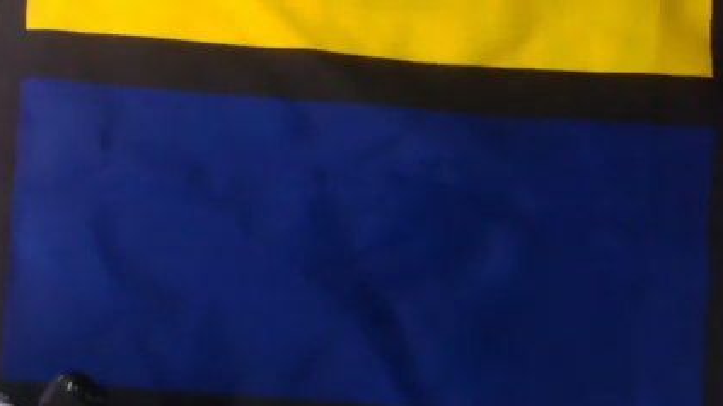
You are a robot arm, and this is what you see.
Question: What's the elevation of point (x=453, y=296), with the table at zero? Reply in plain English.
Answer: It's 0.0 centimetres up.

